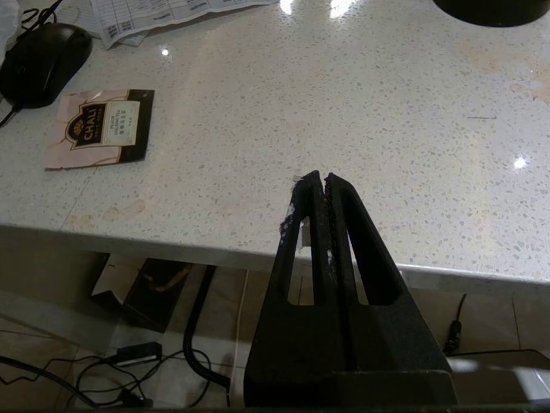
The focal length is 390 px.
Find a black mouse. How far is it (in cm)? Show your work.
Location: (47, 56)
Endpoints: (10, 102), (71, 25)
Size in pixels = sqrt((71 - 10)^2 + (102 - 25)^2) = 98 px
Physical size ≈ 11.1 cm
Depth = focal length * physical size / size in pixels = 390 * 11.1 / 98 = 44.2 cm
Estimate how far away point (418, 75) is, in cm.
38.5
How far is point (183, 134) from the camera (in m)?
0.368
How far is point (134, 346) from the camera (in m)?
1.089
